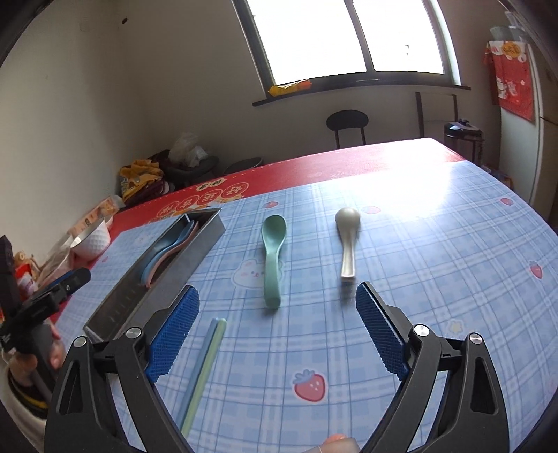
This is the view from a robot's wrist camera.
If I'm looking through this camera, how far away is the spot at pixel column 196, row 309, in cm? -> It's roughly 10.8 cm from the lens.
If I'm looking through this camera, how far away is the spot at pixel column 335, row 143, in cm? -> It's roughly 121.5 cm from the lens.
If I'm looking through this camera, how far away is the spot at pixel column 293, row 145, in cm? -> It's roughly 124.8 cm from the lens.
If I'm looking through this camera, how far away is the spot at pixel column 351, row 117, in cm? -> It's roughly 103.5 cm from the lens.
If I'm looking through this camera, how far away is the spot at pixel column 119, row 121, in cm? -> It's roughly 93.6 cm from the lens.
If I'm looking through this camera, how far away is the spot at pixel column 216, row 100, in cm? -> It's roughly 111.6 cm from the lens.
